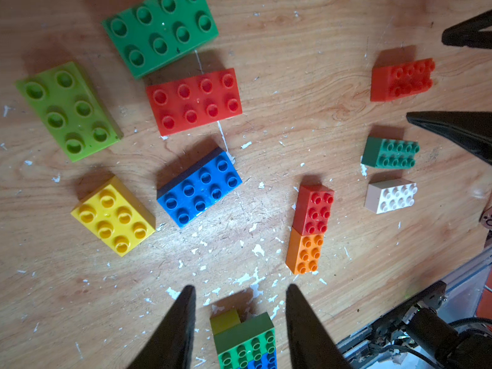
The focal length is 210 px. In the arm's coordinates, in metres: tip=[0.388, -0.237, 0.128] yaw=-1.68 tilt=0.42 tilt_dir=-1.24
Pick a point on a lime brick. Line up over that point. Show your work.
Lime brick: at (68, 109)
Spot straight below the gripper: (201, 215)
Error right in the image ≈ -0.075 m
Error up in the image ≈ 0.077 m
Image right, in the arm's axes = (cos(yaw), sin(yaw)) = (cos(-1.68), sin(-1.68)) = (-0.109, -0.994)
Image up, in the arm's axes = (-sin(yaw), cos(yaw)) = (0.994, -0.109)
Move = error right * image right + error up * image up = -0.075 * (-0.109, -0.994) + 0.077 * (0.994, -0.109) = (0.085, 0.066) m
Target = tip + move = (0.388, -0.237) + (0.085, 0.066) = (0.473, -0.171) m
Distance to move = sqrt(0.085^2 + 0.066^2) = 0.108 m
Already lined up (within 0.02 m)? 0.108 >= 0.02, so no
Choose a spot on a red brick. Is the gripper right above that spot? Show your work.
Red brick: at (194, 100)
Spot straight below the gripper: (201, 215)
Error right in the image ≈ 0.001 m
Error up in the image ≈ 0.084 m
Image right, in the arm's axes = (cos(yaw), sin(yaw)) = (cos(-1.68), sin(-1.68)) = (-0.109, -0.994)
Image up, in the arm's axes = (-sin(yaw), cos(yaw)) = (0.994, -0.109)
Move = error right * image right + error up * image up = 0.001 * (-0.109, -0.994) + 0.084 * (0.994, -0.109) = (0.083, -0.010) m
Target = tip + move = (0.388, -0.237) + (0.083, -0.010) = (0.471, -0.247) m
Distance to move = sqrt(0.083^2 + (-0.010)^2) = 0.084 m
Lined up (within 0.02 m)? 0.084 >= 0.02, so no
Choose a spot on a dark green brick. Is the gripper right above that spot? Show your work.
Dark green brick: at (161, 35)
Spot straight below the gripper: (201, 215)
Error right in the image ≈ -0.018 m
Error up in the image ≈ 0.119 m
Image right, in the arm's axes = (cos(yaw), sin(yaw)) = (cos(-1.68), sin(-1.68)) = (-0.109, -0.994)
Image up, in the arm's axes = (-sin(yaw), cos(yaw)) = (0.994, -0.109)
Move = error right * image right + error up * image up = -0.018 * (-0.109, -0.994) + 0.119 * (0.994, -0.109) = (0.120, 0.005) m
Target = tip + move = (0.388, -0.237) + (0.120, 0.005) = (0.508, -0.232) m
Distance to move = sqrt(0.120^2 + 0.005^2) = 0.120 m
Lined up (within 0.02 m)? 0.120 >= 0.02, so no
